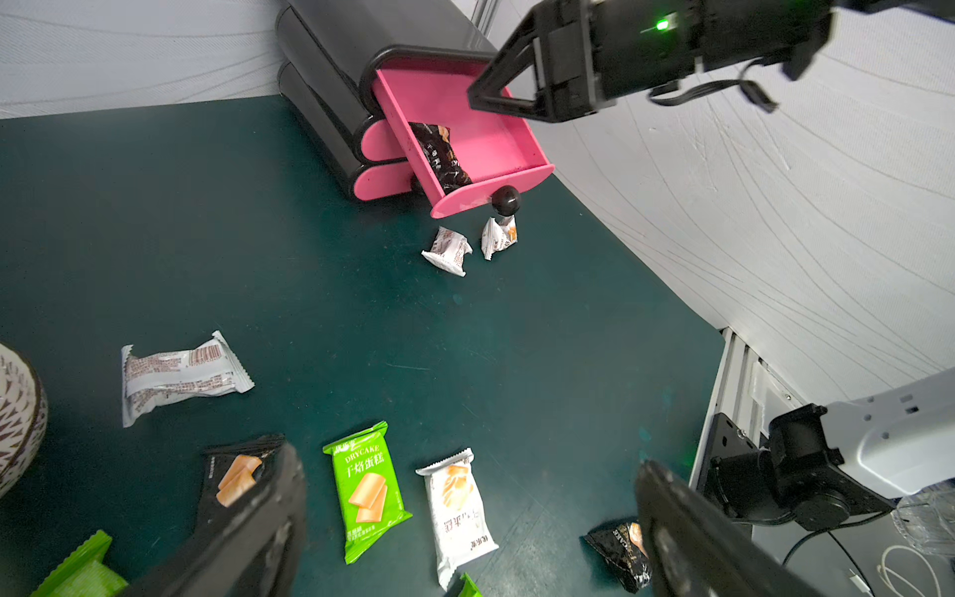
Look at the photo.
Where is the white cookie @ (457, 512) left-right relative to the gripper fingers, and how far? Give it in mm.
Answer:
13 mm to the left
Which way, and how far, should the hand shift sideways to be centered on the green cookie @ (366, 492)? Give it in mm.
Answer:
82 mm to the left
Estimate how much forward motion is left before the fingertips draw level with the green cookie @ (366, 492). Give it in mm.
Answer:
~102 mm
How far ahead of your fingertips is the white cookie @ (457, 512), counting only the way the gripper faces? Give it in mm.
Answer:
~105 mm
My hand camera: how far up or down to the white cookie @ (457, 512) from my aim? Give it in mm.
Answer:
189 mm down
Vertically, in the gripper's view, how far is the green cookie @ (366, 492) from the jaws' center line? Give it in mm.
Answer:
160 mm down
